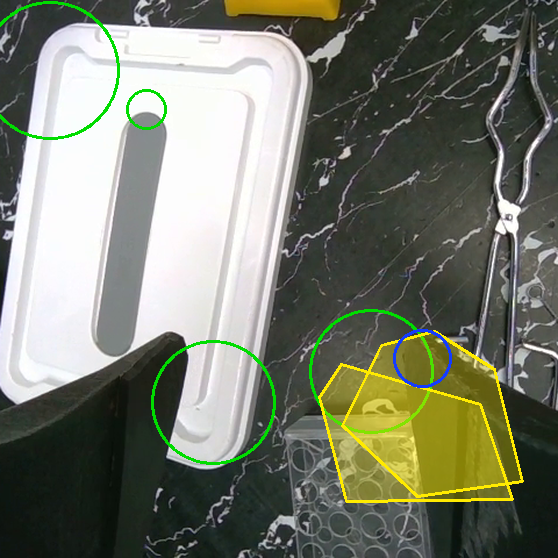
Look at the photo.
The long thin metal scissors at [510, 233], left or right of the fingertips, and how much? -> Right 11.8 cm
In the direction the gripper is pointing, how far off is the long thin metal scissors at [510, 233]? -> Approximately 12.0 cm
